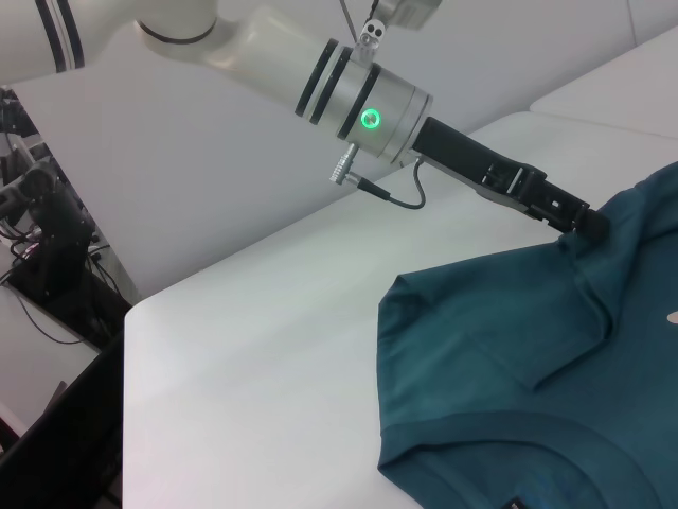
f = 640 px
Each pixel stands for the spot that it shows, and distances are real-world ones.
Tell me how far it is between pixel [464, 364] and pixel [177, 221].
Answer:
Around 53.1 cm
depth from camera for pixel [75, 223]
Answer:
Around 169.3 cm
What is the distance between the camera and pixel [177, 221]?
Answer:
Around 87.4 cm
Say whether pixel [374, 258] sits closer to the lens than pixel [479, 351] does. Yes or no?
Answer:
No
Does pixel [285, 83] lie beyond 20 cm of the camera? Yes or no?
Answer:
Yes
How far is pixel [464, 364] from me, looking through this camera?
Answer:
Around 46.4 cm
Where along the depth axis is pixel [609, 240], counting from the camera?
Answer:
Around 50.8 cm
